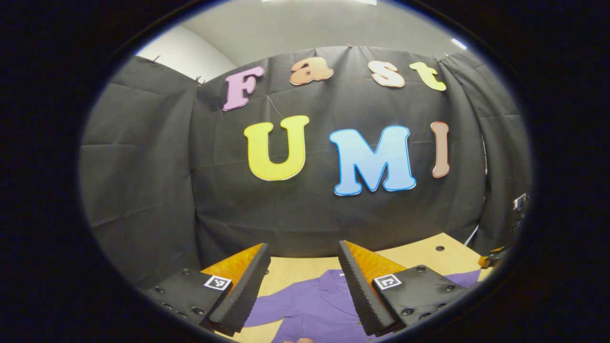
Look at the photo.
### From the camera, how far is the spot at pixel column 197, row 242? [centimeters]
Close to 83.5 centimeters.

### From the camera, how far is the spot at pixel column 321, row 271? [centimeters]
Close to 58.1 centimeters.

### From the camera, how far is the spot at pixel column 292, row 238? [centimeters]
Close to 73.5 centimeters.

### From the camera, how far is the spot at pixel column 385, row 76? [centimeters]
Close to 60.9 centimeters.

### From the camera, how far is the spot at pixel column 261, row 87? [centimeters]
Close to 82.3 centimeters.

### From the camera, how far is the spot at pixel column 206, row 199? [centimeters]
Close to 88.1 centimeters.

